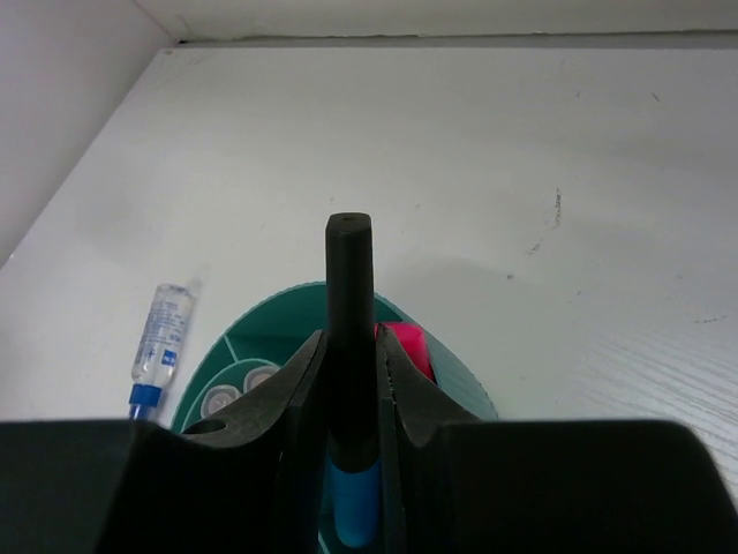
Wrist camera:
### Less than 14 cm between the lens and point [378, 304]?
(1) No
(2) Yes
(1) No

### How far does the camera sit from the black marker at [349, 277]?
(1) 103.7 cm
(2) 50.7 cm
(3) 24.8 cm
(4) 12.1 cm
(4) 12.1 cm

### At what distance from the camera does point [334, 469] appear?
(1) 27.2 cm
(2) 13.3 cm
(2) 13.3 cm

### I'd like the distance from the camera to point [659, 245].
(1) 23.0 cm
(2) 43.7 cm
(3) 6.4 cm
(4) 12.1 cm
(1) 23.0 cm

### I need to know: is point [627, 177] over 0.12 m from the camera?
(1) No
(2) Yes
(2) Yes

